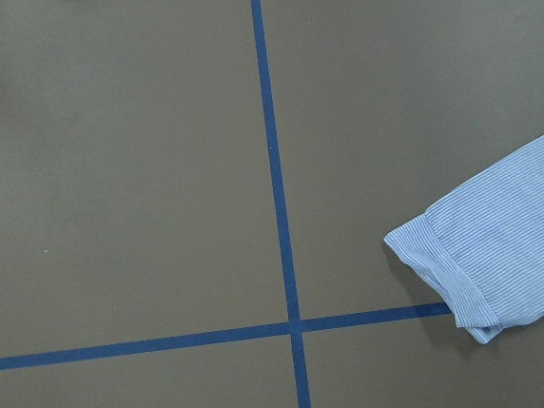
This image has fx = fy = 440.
- What's the depth of the outstretched cuff at <454, 276> in this frame, in cm? Use a full sentence.
- In this image, the depth of the outstretched cuff at <454, 276> is roughly 36.4 cm.
- I want to know how far the surface at <512, 41> is from the camera. [cm] Tell me briefly.
- The depth of the surface at <512, 41> is 43.2 cm.
- Using depth, how far is the outstretched cuff at <454, 276> from the surface at <305, 320>, in cm? Use a full sentence.
- The vector from the outstretched cuff at <454, 276> to the surface at <305, 320> has a length of 12.9 cm.
- what depth is the surface at <305, 320> at
[cm] Use a full sentence.
- The surface at <305, 320> has a depth from the camera of 37.7 cm.
- Determine the distance from the surface at <80, 194> to the surface at <493, 104>. [cm] Use a full sentence.
- Measured in 3D, the distance from the surface at <80, 194> to the surface at <493, 104> is 40.2 cm.
- Depth reading at the surface at <493, 104>, in cm? Use a full sentence.
- The surface at <493, 104> lies at roughly 41.6 cm from the camera.
